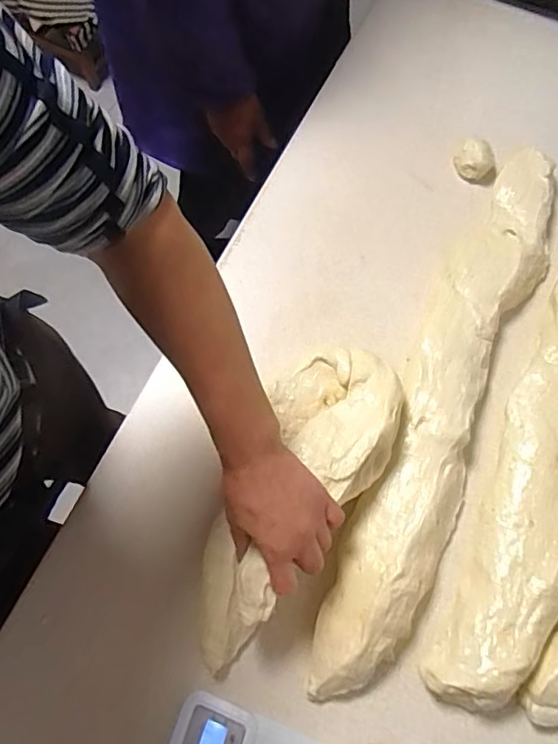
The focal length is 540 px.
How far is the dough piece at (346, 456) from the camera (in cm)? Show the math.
Opposite edges: (355, 350), (220, 677)
Physical span ≈ 34.1 cm
Span in the image = √((355 − 220)² + (677 − 350)²) = 354 px
Distance from the camera = focal length × physical span / span in the image = 540 × 34.1 / 354 = 52.0 cm
